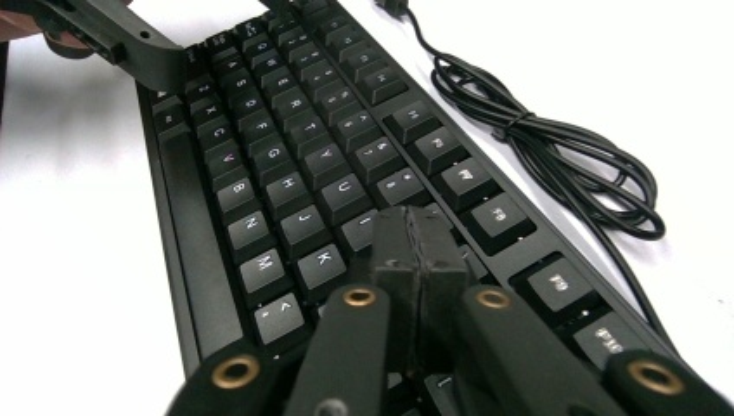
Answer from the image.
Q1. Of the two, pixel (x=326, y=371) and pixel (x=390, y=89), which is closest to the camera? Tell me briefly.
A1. Pixel (x=326, y=371) is closer to the camera.

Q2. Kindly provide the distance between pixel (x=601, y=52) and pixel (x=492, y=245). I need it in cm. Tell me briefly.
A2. About 14.1 centimeters, straight-line.

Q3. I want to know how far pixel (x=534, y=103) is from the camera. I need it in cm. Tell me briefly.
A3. Pixel (x=534, y=103) sits about 18.1 centimeters away.

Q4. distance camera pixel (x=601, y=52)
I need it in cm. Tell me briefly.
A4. The camera is 19.3 centimeters from pixel (x=601, y=52).

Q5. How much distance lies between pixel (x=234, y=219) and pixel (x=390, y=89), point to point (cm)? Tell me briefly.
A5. The distance is about 8.8 centimeters.

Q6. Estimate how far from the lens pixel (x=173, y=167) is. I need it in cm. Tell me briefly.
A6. The depth is 17.0 centimeters.

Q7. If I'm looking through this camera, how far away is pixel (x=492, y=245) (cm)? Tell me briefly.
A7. 12.2 centimeters or so.

